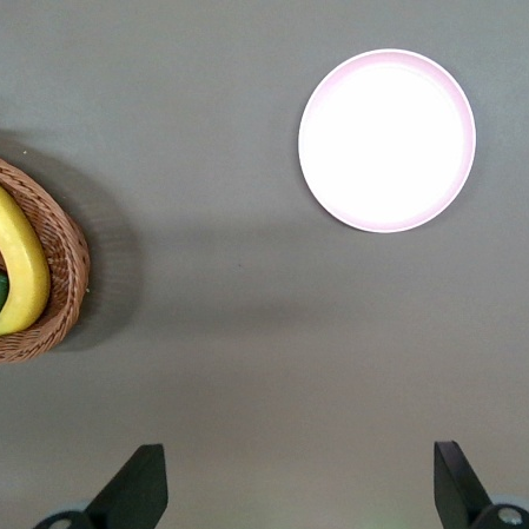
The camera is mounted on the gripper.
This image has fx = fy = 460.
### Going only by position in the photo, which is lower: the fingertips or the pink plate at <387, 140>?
In the photo, the fingertips appear lower than the pink plate at <387, 140>.

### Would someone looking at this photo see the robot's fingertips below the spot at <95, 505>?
No.

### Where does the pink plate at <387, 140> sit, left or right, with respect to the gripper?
Right, that's it.

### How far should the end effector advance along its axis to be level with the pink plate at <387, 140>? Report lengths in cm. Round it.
Roughly 38 cm ahead of the tips.

